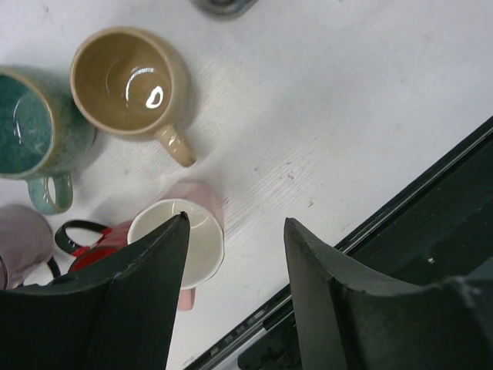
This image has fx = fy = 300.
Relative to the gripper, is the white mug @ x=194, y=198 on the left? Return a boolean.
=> true
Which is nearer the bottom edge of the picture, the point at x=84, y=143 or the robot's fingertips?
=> the robot's fingertips
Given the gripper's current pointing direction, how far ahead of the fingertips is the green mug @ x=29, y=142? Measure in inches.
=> around 6.3 in
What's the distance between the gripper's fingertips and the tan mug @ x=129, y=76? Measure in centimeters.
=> around 23.9 cm
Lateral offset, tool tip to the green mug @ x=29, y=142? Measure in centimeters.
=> left 23.2 cm
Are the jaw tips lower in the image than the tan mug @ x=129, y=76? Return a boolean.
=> true
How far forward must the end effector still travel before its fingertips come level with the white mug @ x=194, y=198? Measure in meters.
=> around 0.086 m
